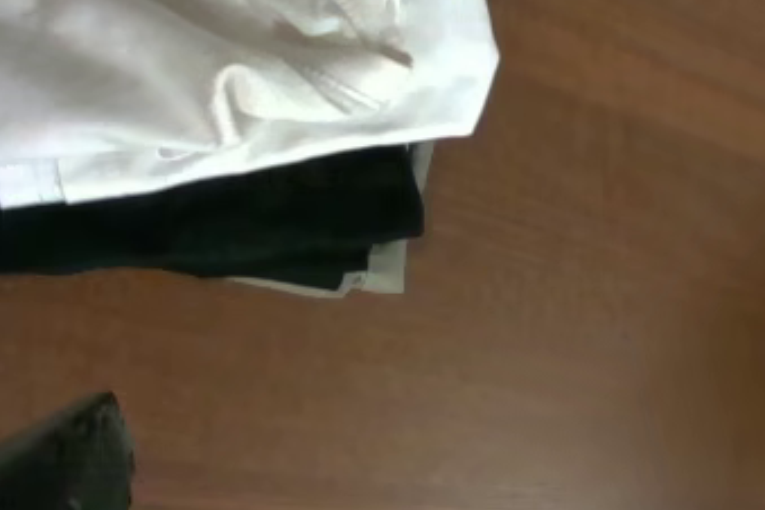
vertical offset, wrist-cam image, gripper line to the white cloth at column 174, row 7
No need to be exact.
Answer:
1 cm up
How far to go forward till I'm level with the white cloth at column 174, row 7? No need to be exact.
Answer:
18 cm
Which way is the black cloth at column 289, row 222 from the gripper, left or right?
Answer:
left
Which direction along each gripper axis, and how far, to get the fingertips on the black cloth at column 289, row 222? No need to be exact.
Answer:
9 cm left, 9 cm down, 20 cm forward
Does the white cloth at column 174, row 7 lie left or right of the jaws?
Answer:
left
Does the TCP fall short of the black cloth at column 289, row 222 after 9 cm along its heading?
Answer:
yep
